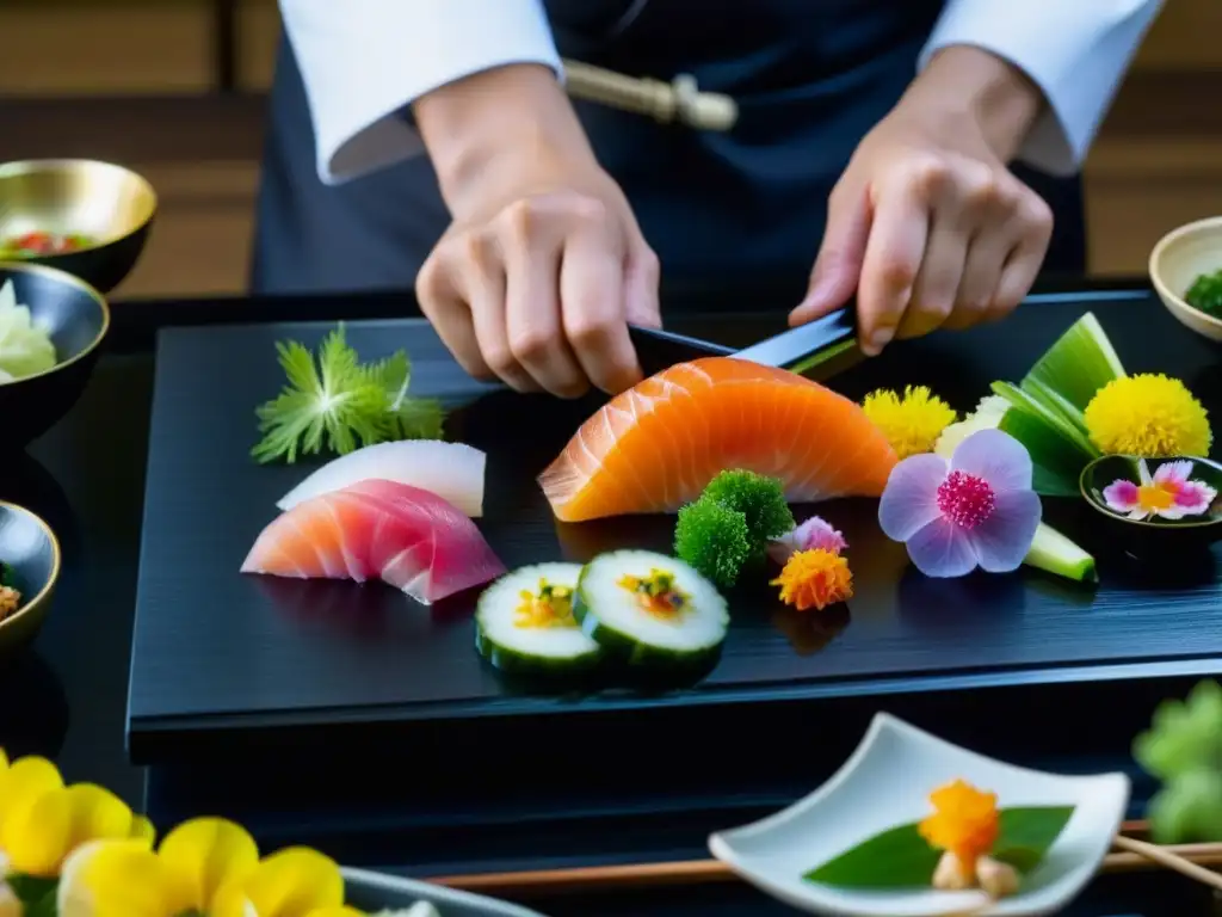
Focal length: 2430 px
(1) What does the cucumber slice near 648,626 measure across, in m?
Solution: Somewhere near 0.05m.
(2) Give an estimate of the overall length of the green herb sprig near 341,404. Give it in m.
Solution: Probably 0.07m.
(3) Which would need a longer box to fit in, the green leaf garnish near 920,860 or the salmon sashimi slice near 715,441?
Solution: I'd go with the salmon sashimi slice.
(4) Distance from camera: which is greater, the green leaf garnish near 920,860 or the cucumber slice near 648,626?
Solution: the cucumber slice
